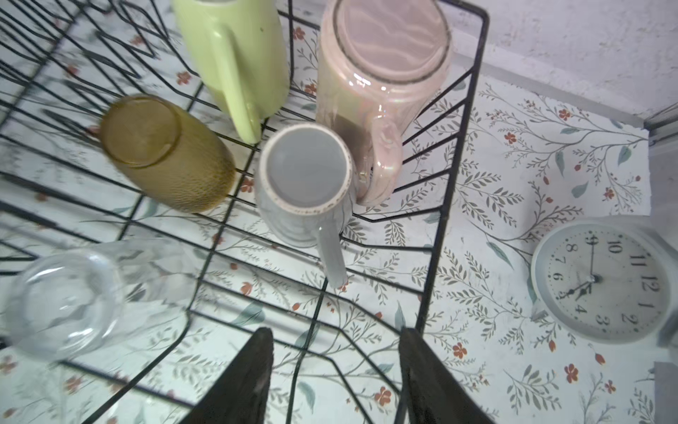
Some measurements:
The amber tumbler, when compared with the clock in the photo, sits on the left.
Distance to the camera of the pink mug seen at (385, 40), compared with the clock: closer.
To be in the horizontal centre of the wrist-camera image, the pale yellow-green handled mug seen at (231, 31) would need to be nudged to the right.
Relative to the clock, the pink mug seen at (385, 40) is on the left in the image.
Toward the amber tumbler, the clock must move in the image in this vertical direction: up.
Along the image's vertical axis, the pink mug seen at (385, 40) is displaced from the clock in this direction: up.
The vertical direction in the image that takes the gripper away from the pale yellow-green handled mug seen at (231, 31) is down.
